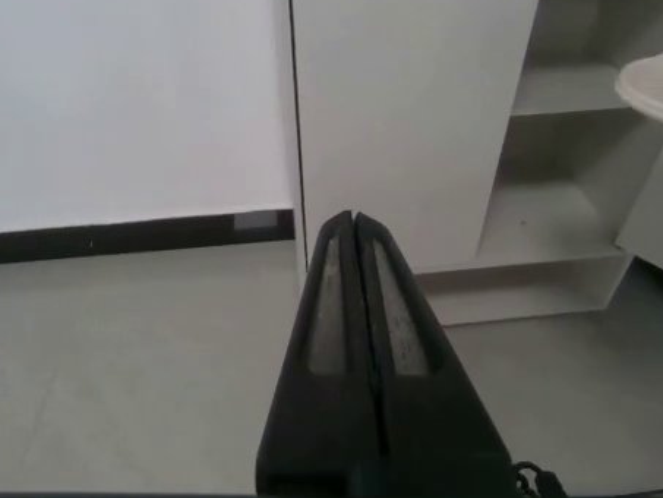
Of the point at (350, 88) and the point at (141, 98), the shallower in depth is the point at (350, 88).
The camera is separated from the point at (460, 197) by 0.583 m.
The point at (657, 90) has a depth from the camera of 0.347 m.
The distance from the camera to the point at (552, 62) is 0.686 m.
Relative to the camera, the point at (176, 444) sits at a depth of 0.604 m.
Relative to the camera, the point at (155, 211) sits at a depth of 0.814 m.
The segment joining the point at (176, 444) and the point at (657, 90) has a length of 0.627 m.
